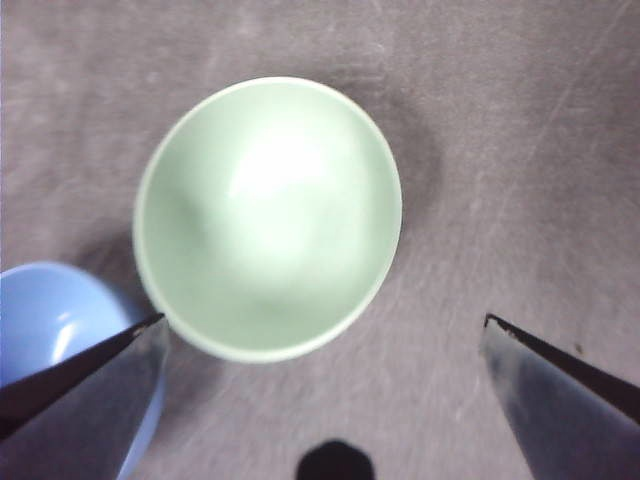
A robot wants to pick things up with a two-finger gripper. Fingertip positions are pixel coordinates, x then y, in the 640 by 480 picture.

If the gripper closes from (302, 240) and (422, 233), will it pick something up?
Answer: Yes

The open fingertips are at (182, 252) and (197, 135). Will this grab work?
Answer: No

